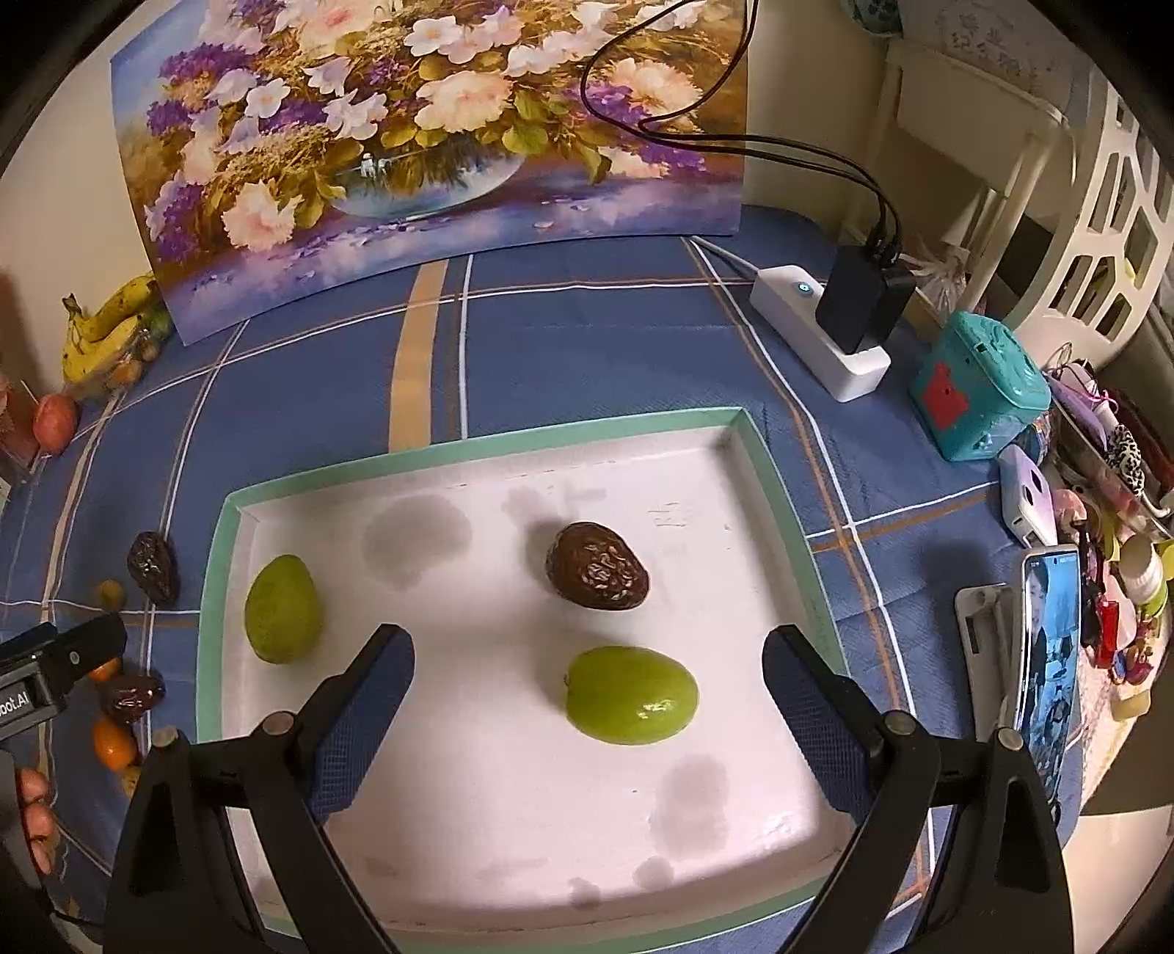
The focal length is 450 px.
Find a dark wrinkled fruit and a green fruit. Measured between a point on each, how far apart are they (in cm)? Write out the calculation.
Dark wrinkled fruit: at (593, 568), depth ≈ 18.3 cm
Green fruit: at (625, 693), depth ≈ 15.0 cm
Offset in the image plane ≈ 4.3 cm
Depth offset = 18.3 - 15.0 = 3.3 cm
Total distance = sqrt(offset in the image plane^2 + depth offset^2) = sqrt(4.3^2 + 3.3^2) = 5.4 cm
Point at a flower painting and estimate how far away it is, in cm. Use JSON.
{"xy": [417, 133], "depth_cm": 25.3}
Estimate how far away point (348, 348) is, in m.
0.29
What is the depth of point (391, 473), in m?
0.22
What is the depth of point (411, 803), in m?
0.16
